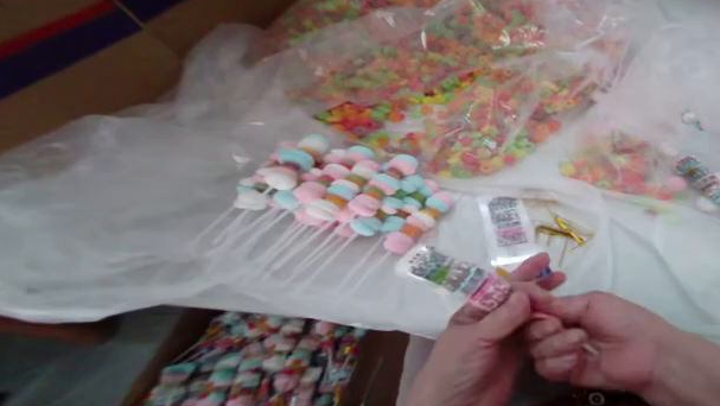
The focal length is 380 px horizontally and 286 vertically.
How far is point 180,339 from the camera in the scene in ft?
2.506

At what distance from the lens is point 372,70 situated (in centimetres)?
58.8

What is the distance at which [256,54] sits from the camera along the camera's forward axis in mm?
593

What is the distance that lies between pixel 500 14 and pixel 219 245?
530mm

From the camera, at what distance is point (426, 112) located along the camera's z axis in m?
0.549

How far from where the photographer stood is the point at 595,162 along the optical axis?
0.395 m

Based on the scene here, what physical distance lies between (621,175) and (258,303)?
1.335 feet

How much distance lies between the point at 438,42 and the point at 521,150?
0.266 meters

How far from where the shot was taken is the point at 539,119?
45.7 cm

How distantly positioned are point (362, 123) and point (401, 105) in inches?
2.86

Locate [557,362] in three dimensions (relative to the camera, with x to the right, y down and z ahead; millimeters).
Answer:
(126, 147, 246)

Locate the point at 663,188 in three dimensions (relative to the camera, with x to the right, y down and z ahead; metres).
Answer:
(0.334, -0.016, 0.354)

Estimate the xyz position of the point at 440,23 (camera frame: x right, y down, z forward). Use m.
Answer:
(0.102, -0.346, 0.532)

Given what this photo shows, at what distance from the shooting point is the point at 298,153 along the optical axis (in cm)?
47.1

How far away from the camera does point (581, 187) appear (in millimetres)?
378

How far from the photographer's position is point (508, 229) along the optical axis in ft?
1.324
